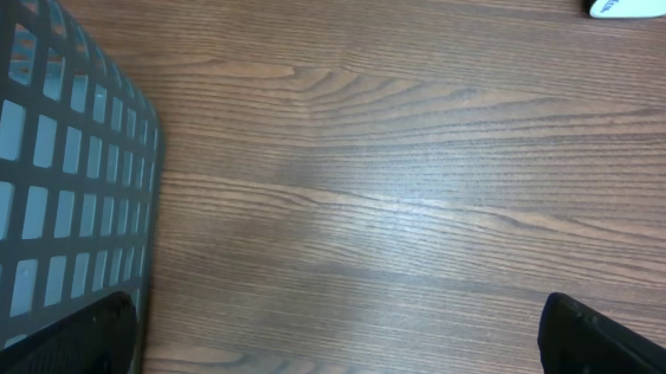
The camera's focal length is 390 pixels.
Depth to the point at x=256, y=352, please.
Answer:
35.7 centimetres.
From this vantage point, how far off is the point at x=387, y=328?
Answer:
35.9 centimetres.
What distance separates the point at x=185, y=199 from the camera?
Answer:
37.3 centimetres.
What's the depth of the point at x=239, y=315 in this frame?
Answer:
36.1 centimetres.
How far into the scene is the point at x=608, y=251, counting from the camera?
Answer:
36.6 centimetres.
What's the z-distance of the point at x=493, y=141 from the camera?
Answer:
37.9 centimetres.
